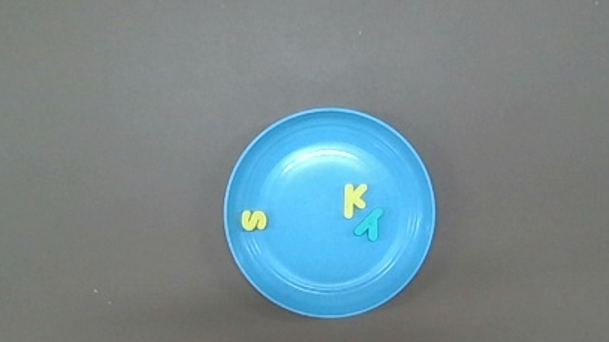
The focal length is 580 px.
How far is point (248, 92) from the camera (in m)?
0.55
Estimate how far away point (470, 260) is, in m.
0.57
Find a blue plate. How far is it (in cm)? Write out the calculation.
Pixel: (330, 195)
Endpoints: (225, 213), (434, 213)
Span in the image = 434 - 225 = 209 px
Actual span ≈ 19.7 cm
Depth = focal length * actual span / span in the image = 580 * 19.7 / 209 = 54.7 cm
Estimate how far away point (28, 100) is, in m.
0.55
